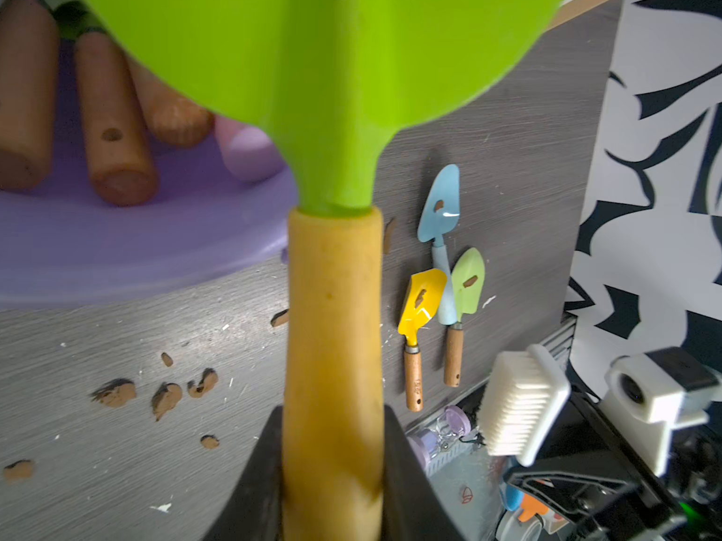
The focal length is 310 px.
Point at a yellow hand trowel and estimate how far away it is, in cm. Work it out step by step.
Pixel: (426, 281)
Endpoints: (405, 388), (429, 269)
Size in pixels = √((429 − 405)² + (388 − 269)²) = 121 px
Physical size ≈ 16.1 cm
Depth = focal length × physical size / size in pixels = 310 × 16.1 / 121 = 41.2 cm
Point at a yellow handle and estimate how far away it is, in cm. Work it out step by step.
Pixel: (332, 430)
Endpoints: (286, 374), (381, 374)
Size in pixels = 381 − 286 = 95 px
Physical size ≈ 2.0 cm
Depth = focal length × physical size / size in pixels = 310 × 2.0 / 95 = 6.5 cm
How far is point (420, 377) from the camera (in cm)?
42.9
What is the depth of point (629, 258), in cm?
61.7
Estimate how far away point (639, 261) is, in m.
0.61
